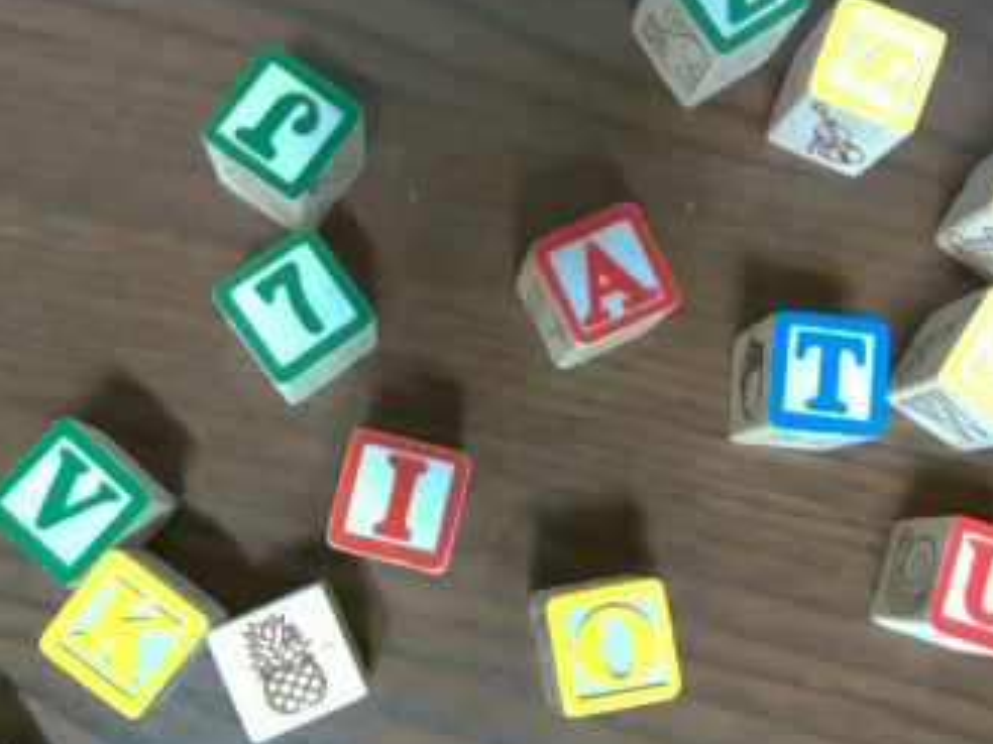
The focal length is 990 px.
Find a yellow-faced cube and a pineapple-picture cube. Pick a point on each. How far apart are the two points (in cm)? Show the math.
Yellow-faced cube: pixel (607, 651), depth: about 24.0 cm
Pineapple-picture cube: pixel (286, 651), depth: about 23.5 cm
Offset in the image plane: about 7.7 cm
Depth offset = 24.0 - 23.5 = 0.5 cm
Total distance = sqrt(offset in the image plane^2 + depth offset^2) = sqrt(7.7^2 + 0.5^2) = 7.7 cm
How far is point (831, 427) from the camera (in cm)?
24.5
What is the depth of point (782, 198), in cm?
27.9
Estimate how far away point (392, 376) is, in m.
0.27
